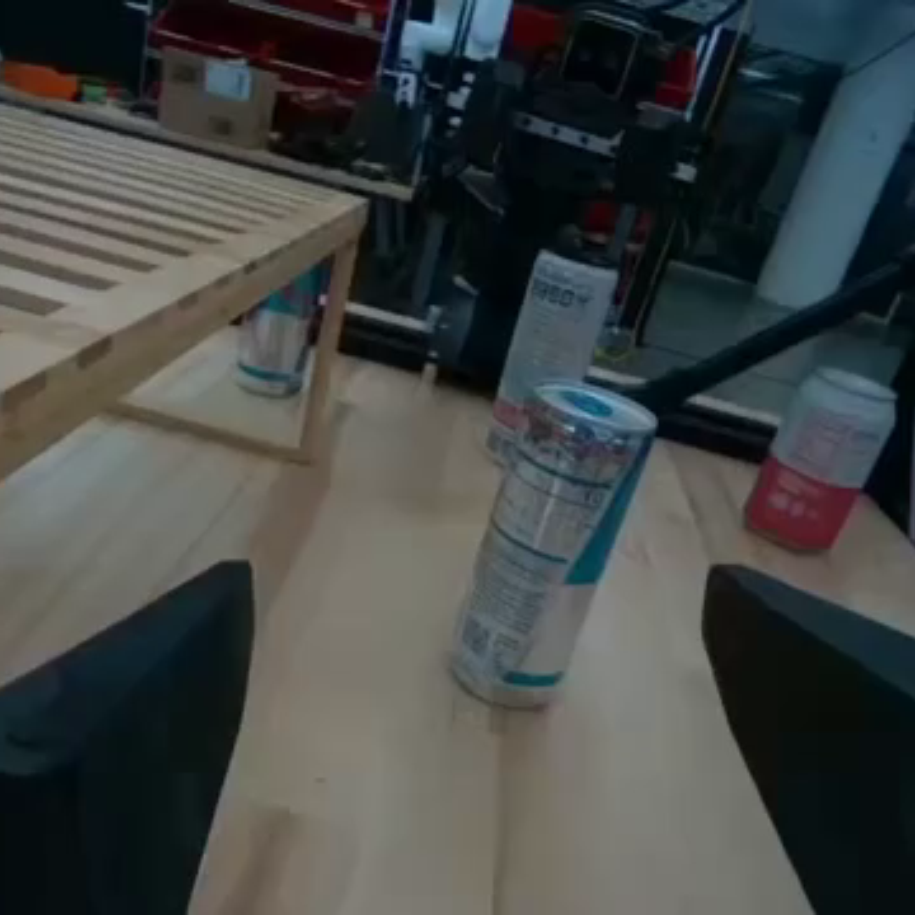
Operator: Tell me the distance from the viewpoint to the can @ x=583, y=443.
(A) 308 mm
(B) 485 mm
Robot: A
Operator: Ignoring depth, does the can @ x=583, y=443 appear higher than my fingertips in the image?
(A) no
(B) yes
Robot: B
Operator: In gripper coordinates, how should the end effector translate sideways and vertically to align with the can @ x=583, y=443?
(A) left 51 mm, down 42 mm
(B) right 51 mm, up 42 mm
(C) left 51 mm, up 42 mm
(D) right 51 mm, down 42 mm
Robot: D
